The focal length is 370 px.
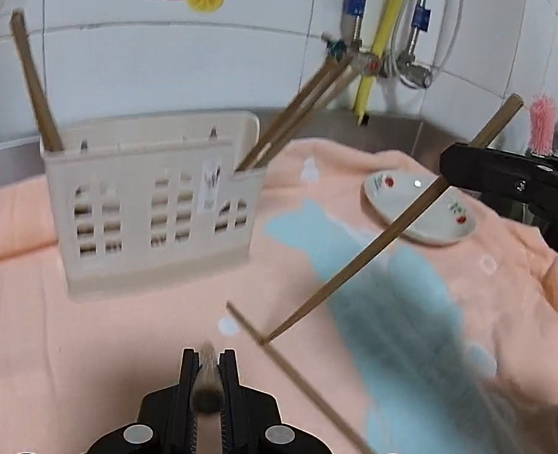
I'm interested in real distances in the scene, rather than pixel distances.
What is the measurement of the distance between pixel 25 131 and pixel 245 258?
275 millimetres

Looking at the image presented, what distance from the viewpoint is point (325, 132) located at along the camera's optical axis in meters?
0.543

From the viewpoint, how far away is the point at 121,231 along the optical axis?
11.14 inches

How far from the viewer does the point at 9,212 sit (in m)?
0.301

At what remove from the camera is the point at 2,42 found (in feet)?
0.831

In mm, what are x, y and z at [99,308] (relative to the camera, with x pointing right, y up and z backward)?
(-156, -70, -292)

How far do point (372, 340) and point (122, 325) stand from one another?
0.227 metres

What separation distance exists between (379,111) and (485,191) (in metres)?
0.521

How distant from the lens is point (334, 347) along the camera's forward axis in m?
0.318

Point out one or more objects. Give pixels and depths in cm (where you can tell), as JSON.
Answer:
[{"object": "cream utensil holder", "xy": [155, 212], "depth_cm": 29.0}, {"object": "peach towel", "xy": [25, 360], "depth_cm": 22.6}, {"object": "small white dish", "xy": [439, 222], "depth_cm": 54.8}, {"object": "chopstick", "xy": [206, 390]}]

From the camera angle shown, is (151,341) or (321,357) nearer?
(151,341)

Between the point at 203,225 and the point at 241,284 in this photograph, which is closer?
the point at 203,225

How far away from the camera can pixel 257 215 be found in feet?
1.549

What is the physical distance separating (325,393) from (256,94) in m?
0.368

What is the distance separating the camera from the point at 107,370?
24.5 centimetres

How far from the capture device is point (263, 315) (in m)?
0.332

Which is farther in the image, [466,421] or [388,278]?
[388,278]

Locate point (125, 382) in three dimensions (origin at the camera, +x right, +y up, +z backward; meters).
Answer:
(-0.111, -0.115, -0.241)
